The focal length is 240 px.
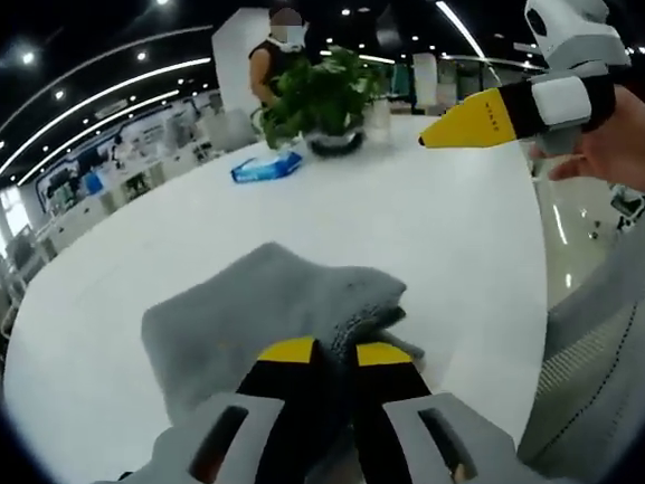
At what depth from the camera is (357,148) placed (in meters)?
0.676

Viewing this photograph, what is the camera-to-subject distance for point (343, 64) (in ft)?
1.609

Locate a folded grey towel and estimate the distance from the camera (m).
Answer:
[259, 315], 0.161 m

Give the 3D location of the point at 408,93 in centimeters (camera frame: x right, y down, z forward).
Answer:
(65.5, -114.9, 148.2)

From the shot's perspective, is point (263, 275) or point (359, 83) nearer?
point (263, 275)

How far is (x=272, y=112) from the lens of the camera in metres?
0.564

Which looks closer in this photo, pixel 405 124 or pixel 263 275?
pixel 263 275

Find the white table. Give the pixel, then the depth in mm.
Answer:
(433,226), 285 mm

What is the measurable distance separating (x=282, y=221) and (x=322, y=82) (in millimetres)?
389

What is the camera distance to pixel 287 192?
450 millimetres

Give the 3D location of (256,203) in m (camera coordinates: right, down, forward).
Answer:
(-0.125, -0.071, 0.433)

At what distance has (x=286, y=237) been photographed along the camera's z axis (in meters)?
0.316

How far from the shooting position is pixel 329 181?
0.465 meters

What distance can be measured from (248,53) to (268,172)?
123.94 inches

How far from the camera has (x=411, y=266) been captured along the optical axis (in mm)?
232

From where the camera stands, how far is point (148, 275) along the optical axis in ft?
0.951

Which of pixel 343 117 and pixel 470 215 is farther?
pixel 343 117

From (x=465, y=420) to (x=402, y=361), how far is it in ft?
0.137

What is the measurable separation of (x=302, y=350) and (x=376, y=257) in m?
0.172
